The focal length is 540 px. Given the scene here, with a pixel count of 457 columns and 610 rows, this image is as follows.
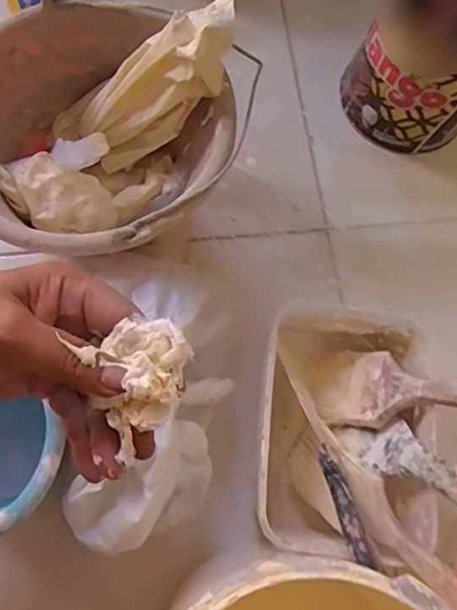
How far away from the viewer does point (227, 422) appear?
1.733 feet

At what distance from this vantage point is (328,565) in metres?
0.34

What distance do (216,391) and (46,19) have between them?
0.37 metres

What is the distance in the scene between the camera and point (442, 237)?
61.6 cm

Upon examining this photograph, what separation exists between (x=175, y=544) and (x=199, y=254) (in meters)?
0.28

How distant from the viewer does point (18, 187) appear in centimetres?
47.4

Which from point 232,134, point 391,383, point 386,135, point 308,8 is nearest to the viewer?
point 232,134

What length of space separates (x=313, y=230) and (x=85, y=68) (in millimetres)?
292

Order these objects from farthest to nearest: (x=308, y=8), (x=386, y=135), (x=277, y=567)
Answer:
(x=308, y=8) > (x=386, y=135) > (x=277, y=567)

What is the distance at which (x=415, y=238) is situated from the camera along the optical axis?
61.7 cm

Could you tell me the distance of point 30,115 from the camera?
52.1cm

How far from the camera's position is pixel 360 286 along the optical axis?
59.6 cm

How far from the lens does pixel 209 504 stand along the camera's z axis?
1.709 feet

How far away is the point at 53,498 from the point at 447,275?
0.45 metres

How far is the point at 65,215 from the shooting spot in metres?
0.48

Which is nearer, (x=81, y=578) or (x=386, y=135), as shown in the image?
(x=81, y=578)

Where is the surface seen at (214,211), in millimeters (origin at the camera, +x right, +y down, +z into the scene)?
(-16, -103, 590)

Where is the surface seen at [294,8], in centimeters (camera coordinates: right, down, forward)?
(8.7, -38.4, 67.5)

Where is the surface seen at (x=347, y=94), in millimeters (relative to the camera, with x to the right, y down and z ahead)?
(137, -243, 616)

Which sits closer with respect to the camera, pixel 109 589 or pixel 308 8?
pixel 109 589

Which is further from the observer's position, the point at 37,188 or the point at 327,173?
the point at 327,173

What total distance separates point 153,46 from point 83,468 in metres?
0.33

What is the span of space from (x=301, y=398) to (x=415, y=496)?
0.391 ft
